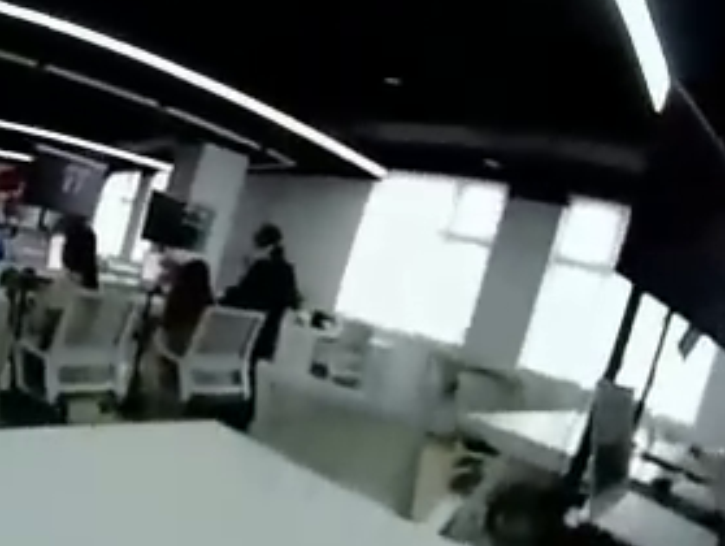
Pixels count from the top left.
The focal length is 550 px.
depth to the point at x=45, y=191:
113.0 in
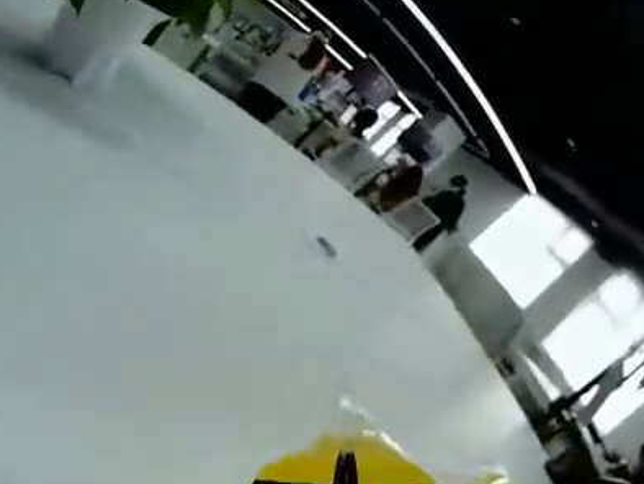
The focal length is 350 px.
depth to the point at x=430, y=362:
19.3 in
